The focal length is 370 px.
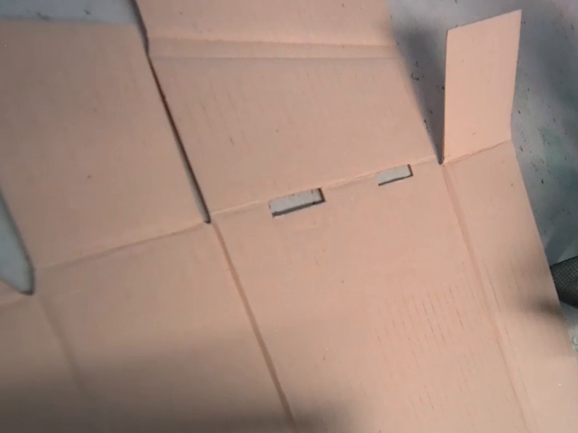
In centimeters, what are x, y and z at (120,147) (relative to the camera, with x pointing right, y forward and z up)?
(-4.0, 10.3, 1.4)

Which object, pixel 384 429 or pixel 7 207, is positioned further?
pixel 384 429

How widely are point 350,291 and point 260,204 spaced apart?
1.53 inches

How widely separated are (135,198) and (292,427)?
0.231 feet

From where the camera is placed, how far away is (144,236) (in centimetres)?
9.9

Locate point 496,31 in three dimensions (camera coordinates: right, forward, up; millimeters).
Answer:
(80, 141, 65)

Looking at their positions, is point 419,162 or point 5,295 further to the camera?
point 419,162

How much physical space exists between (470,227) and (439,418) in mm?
77

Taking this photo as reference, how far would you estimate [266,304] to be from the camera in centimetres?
10.6

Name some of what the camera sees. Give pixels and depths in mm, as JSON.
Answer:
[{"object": "bare cardboard", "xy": [353, 297], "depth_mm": 119}]

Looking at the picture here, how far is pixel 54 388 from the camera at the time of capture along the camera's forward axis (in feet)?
0.271

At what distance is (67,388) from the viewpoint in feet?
0.273

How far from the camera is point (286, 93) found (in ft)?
0.424

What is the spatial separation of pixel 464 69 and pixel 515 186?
0.068m

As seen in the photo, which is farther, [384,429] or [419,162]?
[419,162]

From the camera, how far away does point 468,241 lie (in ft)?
0.493

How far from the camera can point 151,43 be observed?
114 mm

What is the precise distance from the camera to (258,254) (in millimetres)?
109
